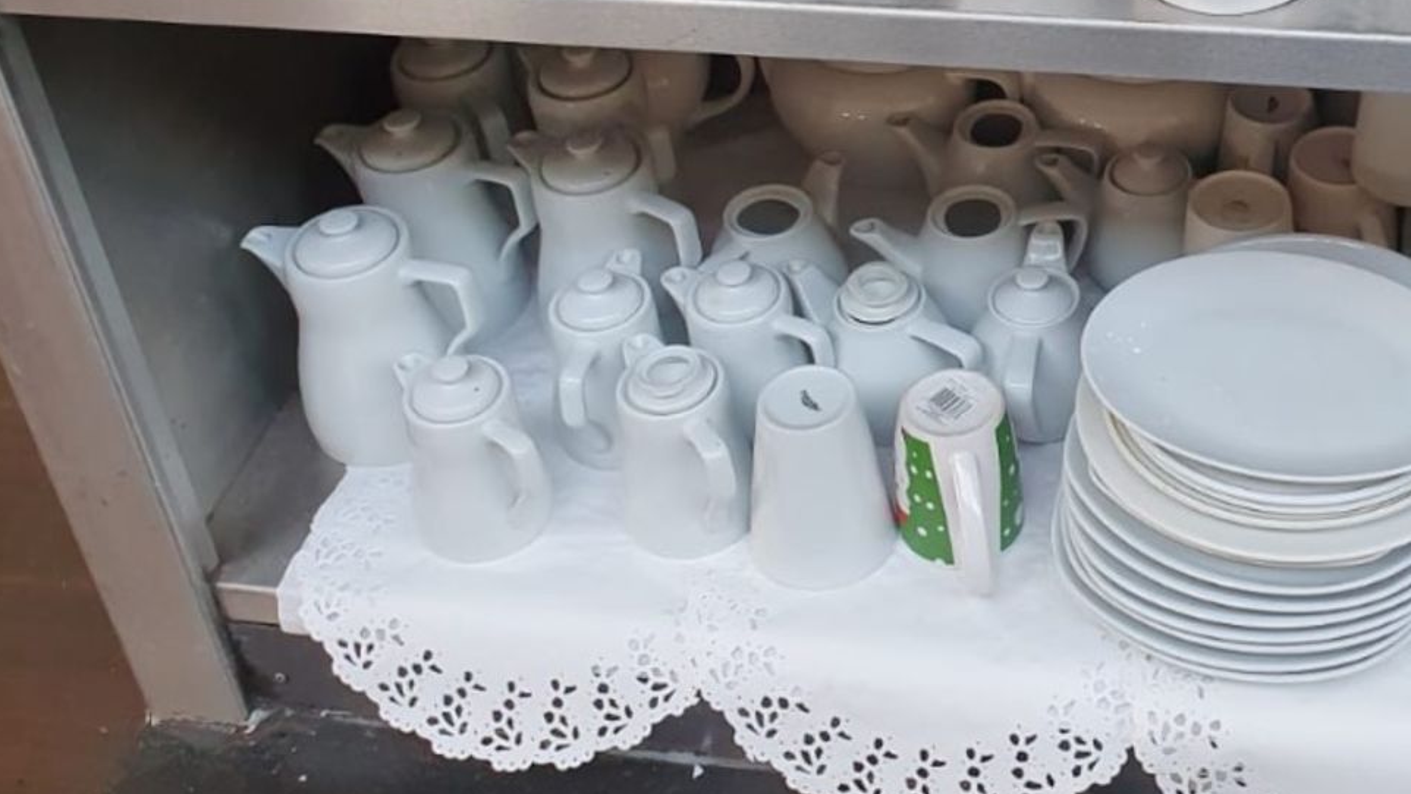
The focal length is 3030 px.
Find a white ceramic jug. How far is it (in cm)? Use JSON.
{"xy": [360, 322], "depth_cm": 172.3}
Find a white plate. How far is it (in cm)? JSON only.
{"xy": [1284, 367], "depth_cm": 162.6}
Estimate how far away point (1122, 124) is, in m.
1.77
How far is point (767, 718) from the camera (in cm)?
166.1
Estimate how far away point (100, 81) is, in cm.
163.7
